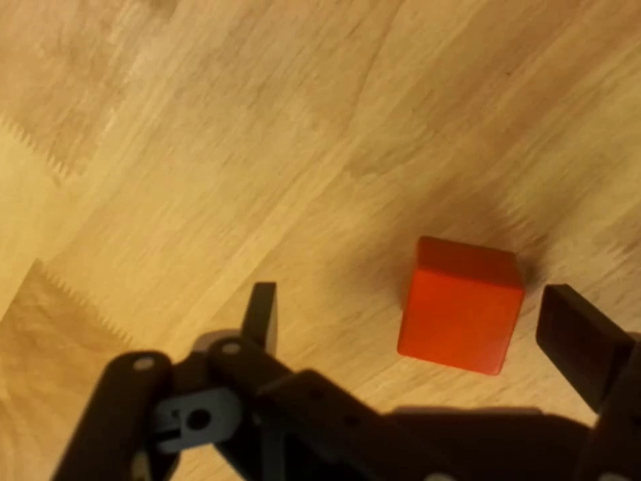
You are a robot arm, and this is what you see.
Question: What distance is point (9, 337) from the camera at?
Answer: Roughly 242 mm

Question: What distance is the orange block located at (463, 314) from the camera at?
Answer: Roughly 152 mm

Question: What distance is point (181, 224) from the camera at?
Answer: Roughly 196 mm

